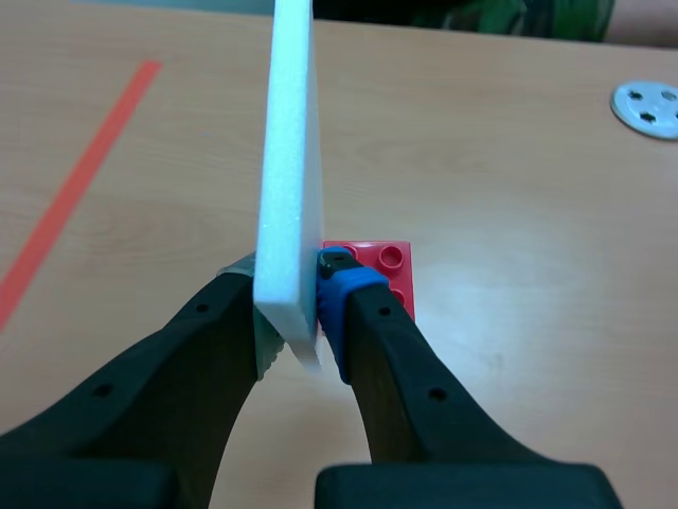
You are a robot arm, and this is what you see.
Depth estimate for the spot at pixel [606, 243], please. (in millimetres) Roughly 315 mm from the viewpoint.
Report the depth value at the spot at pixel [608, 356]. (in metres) It's roughly 0.268 m from the lens.
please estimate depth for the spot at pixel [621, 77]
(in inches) That's 16.4 in.
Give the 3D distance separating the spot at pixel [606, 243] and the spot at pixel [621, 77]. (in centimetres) Somewhere around 21.6 cm.
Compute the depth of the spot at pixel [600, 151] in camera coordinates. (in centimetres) 36.6 cm or so.
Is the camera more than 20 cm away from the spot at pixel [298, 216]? no
